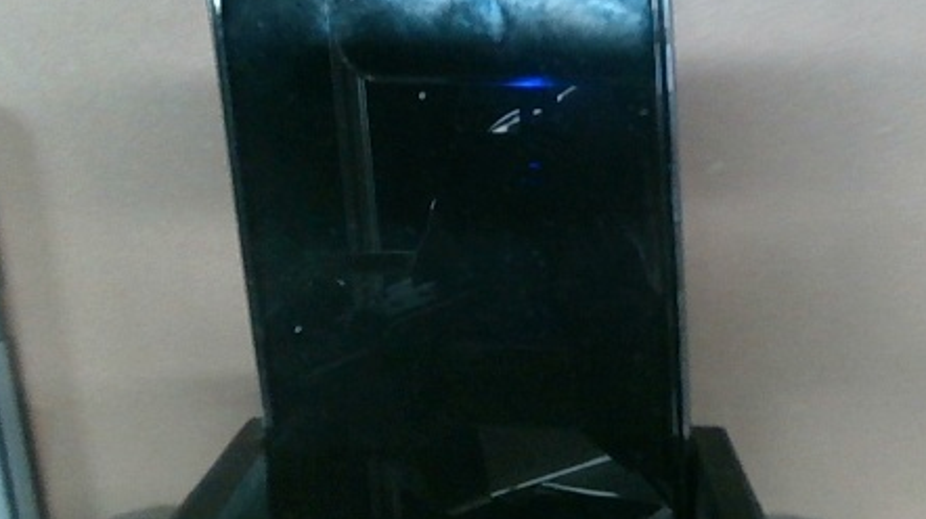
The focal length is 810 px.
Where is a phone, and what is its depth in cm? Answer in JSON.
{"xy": [447, 72], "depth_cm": 12.1}
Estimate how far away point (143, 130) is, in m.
0.172
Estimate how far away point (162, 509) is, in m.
0.184
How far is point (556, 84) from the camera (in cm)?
12.1
